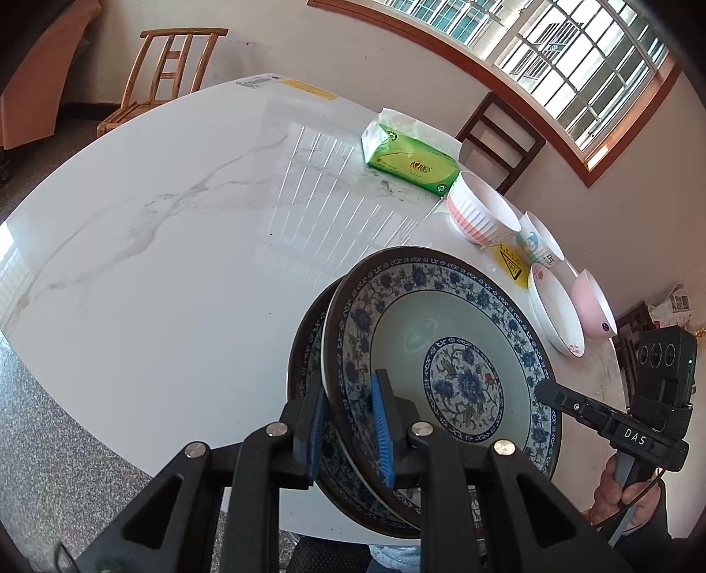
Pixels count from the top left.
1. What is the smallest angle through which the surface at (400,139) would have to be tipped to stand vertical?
54 degrees
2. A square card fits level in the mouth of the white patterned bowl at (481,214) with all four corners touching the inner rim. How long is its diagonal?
0.107 m
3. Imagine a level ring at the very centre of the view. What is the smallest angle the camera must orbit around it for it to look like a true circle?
42 degrees
